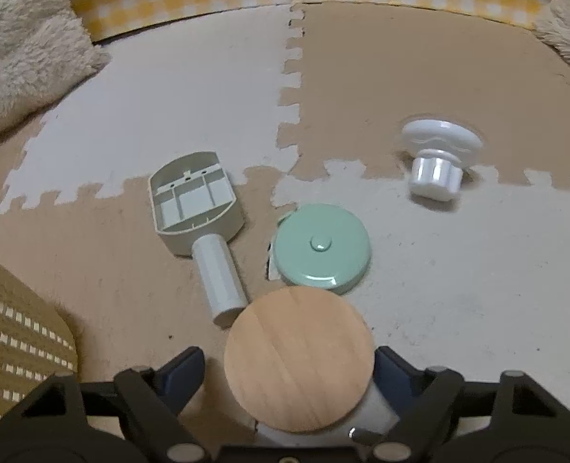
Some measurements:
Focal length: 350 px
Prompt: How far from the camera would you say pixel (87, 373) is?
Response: Roughly 16.7 cm

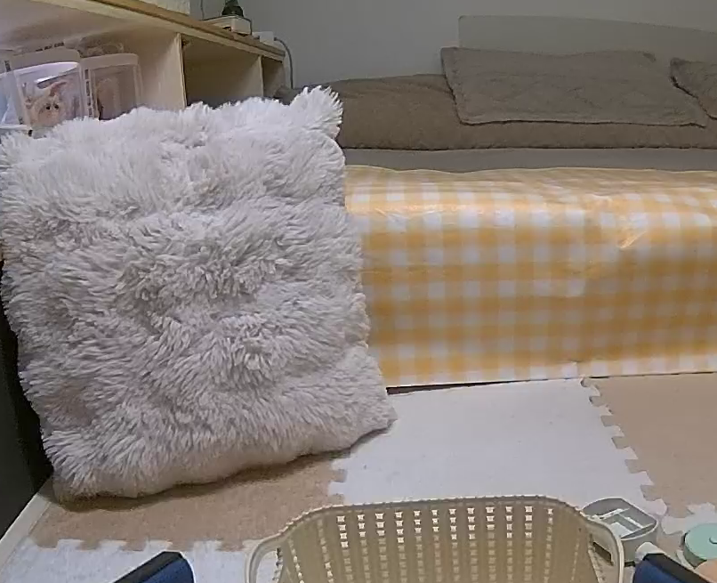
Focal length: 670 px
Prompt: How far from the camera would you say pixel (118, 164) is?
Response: Roughly 59.3 cm

